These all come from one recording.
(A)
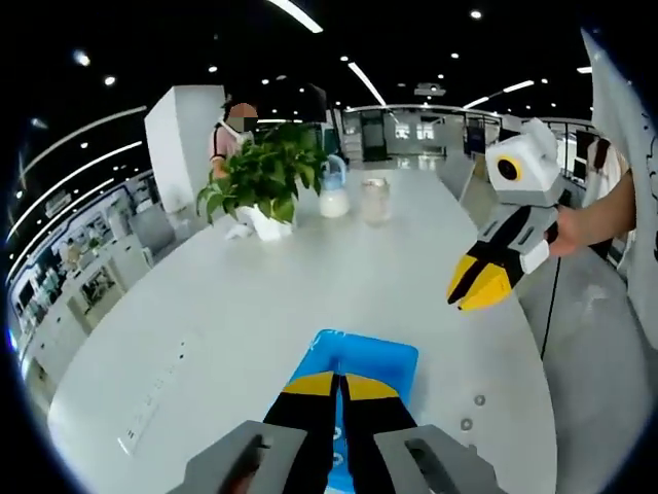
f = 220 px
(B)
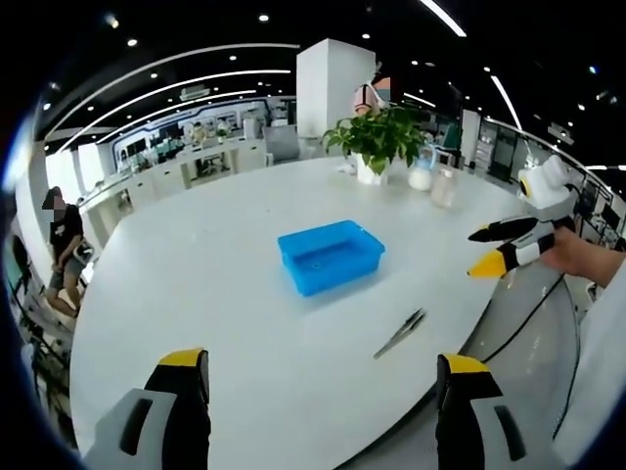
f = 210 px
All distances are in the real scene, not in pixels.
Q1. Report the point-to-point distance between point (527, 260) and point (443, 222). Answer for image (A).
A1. 514 mm

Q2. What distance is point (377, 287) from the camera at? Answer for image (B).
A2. 359 mm

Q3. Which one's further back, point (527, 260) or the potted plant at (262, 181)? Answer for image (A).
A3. The potted plant at (262, 181)

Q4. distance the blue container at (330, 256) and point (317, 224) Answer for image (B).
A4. 140 mm

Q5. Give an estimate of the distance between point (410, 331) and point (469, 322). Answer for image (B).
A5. 123 mm

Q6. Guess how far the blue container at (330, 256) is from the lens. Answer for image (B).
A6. 424 mm

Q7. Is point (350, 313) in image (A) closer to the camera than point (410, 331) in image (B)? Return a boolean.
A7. False

